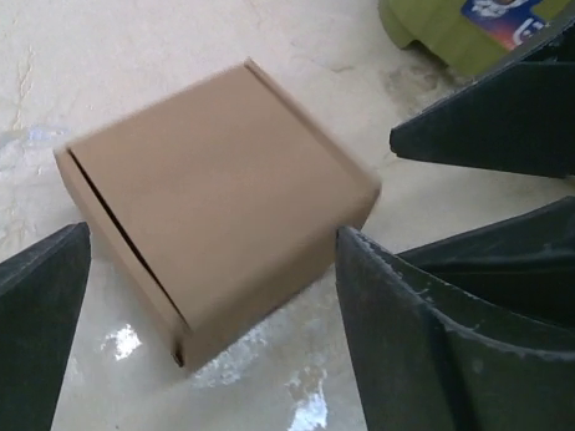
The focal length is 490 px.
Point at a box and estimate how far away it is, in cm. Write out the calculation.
Pixel: (218, 194)
Edges: (120, 265), (320, 131)
Size in the image = √((320 - 120)² + (265 - 131)²) = 241 px
True size ≈ 11.4 cm
Depth = focal length · true size / size in the image = 490 · 11.4 / 241 = 23.2 cm
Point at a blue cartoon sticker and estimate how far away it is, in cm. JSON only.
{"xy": [499, 5], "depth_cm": 28.1}
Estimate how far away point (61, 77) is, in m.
0.306
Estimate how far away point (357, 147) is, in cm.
32.2
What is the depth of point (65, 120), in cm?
29.2
